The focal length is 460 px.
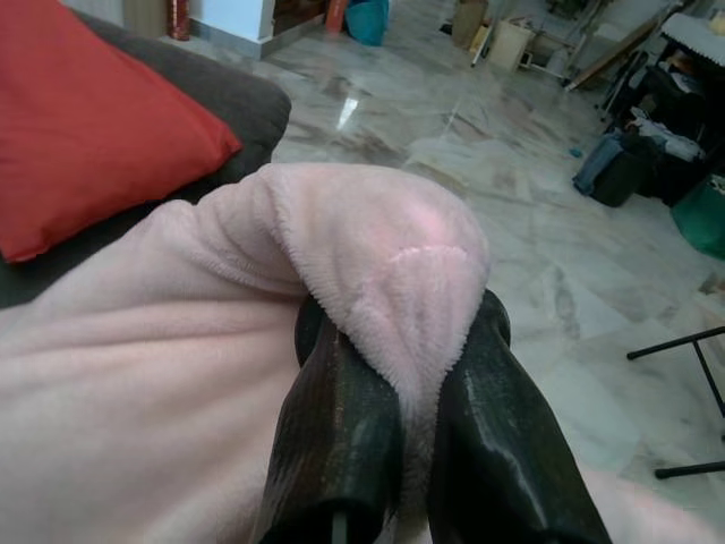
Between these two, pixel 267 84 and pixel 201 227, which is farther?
pixel 267 84

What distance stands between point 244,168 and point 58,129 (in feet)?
0.94

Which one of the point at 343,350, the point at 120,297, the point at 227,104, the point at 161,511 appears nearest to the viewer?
the point at 343,350

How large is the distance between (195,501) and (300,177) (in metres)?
0.07

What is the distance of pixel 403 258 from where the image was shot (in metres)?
0.06

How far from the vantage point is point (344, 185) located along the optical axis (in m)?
0.08

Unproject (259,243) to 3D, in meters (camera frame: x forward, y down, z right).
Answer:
(0.097, -0.005, -0.022)

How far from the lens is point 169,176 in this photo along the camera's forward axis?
0.68 m

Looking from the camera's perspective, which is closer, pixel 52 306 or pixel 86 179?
pixel 52 306

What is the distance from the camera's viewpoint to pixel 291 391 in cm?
6.8

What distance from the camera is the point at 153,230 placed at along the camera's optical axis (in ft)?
0.39

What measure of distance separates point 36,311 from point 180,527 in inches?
2.77

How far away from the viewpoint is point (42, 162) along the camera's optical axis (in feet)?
1.87

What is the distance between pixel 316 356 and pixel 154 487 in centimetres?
5.7

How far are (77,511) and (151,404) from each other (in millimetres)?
25

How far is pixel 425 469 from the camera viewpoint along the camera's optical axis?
0.210 ft

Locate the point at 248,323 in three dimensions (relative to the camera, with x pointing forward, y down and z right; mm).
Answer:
(109, 13, -28)

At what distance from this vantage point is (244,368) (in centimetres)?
10.7

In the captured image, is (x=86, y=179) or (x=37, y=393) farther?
(x=86, y=179)

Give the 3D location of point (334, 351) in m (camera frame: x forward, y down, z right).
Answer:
(0.063, 0.011, -0.004)

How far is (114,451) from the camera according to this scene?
97 mm

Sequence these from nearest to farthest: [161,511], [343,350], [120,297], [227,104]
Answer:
[343,350]
[161,511]
[120,297]
[227,104]

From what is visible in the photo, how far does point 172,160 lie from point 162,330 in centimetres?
64.9
